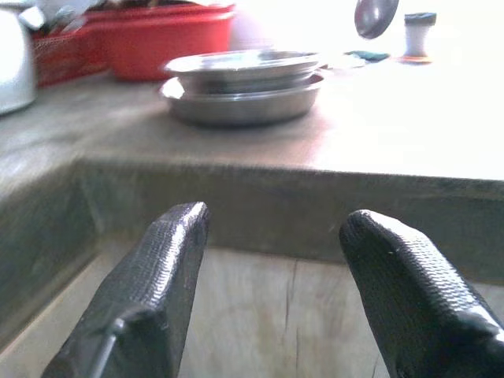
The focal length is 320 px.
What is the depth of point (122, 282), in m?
0.062
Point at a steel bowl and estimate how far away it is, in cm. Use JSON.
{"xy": [246, 71], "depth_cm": 24.3}
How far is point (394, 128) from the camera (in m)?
0.263
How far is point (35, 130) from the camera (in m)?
0.324
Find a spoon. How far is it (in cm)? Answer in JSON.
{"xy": [373, 16], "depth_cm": 61.8}
